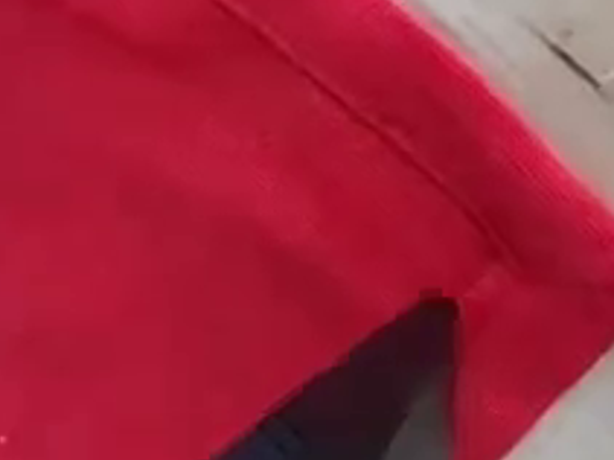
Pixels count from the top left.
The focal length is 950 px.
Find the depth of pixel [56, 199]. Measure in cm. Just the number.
12.5

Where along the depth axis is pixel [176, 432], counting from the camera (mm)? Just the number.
127

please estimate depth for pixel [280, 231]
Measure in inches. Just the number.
4.6

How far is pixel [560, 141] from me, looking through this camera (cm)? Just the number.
10.4

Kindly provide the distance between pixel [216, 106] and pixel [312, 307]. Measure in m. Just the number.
0.026

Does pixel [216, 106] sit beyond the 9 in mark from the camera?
nope

